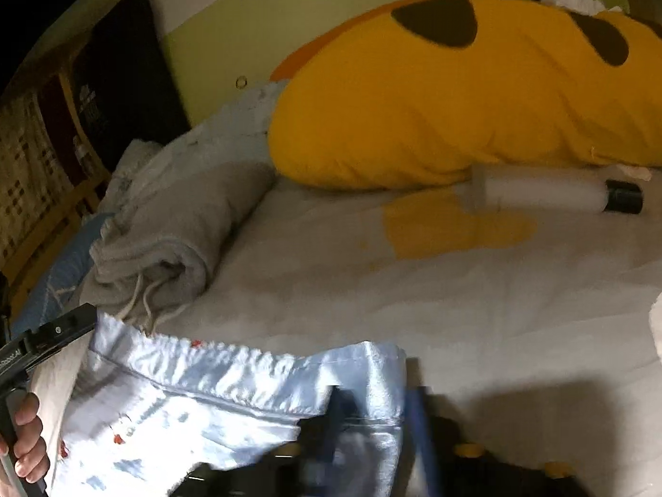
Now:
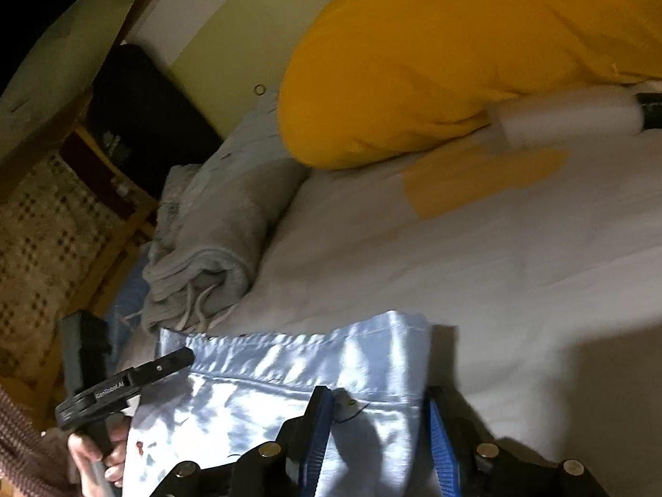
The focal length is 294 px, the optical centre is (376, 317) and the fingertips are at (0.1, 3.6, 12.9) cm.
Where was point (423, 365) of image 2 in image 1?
[401, 392]
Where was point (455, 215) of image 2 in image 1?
[432, 261]
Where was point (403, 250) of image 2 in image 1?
[381, 285]
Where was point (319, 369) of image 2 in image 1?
[294, 394]
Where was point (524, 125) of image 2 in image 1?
[503, 189]
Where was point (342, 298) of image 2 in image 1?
[319, 321]
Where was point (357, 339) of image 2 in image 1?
[331, 366]
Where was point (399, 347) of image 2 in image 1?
[378, 375]
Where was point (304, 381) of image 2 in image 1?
[275, 405]
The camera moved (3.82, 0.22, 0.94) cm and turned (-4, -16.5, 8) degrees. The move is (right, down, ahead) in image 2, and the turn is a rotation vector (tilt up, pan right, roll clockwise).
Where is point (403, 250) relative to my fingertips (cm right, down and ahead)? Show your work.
Same point in image 1: (381, 285)
Lens distortion: small
Without the rotation = (381, 285) rotated by (4, 16.5, -8) degrees = (462, 255)
Disparity in x = 462 - 403 = 59 px
Pixels from centre = 462 - 376 = 86 px
Depth = (focal length * move right - pixels from centre * move ahead) / disparity = (294 * 3.82 - 86 * 0.94) / 59 = (1123.08 - 80.84) / 59 = 1042.24 / 59 = 17.7 cm
Right of the camera = (x - centre x) * depth / focal length = (403 - 376) * 17.7 / 294 = 1.6 cm
Down from the camera = (y - centre y) * depth / focal length = (250 - 317) * 17.7 / 294 = -4.0 cm
From the fingertips = (right, down, depth) - fingertips = (1.6, -4.0, 17.7) - (0.1, 3.6, 12.9) = (1.5, -7.6, 4.8) cm
Would the fingertips close on that exact spot? no
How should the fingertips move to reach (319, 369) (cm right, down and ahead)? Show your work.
Same point in image 1: (294, 394)
Lens distortion: small
Without the rotation = (294, 394) rotated by (4, 16.5, -8) degrees = (391, 375)
Disparity in x = 391 - 319 = 72 px
Pixels from centre = 391 - 376 = 15 px
Depth = (focal length * move right - pixels from centre * move ahead) / disparity = (294 * 3.82 - 15 * 0.94) / 72 = (1123.08 - 14.1) / 72 = 1108.98 / 72 = 15.4 cm
Right of the camera = (x - centre x) * depth / focal length = (319 - 376) * 15.4 / 294 = -3.0 cm
Down from the camera = (y - centre y) * depth / focal length = (369 - 317) * 15.4 / 294 = 2.7 cm
From the fingertips = (right, down, depth) - fingertips = (-3.0, 2.7, 15.4) - (0.1, 3.6, 12.9) = (-3.1, -0.9, 2.5) cm
Would the fingertips close on that exact spot? no
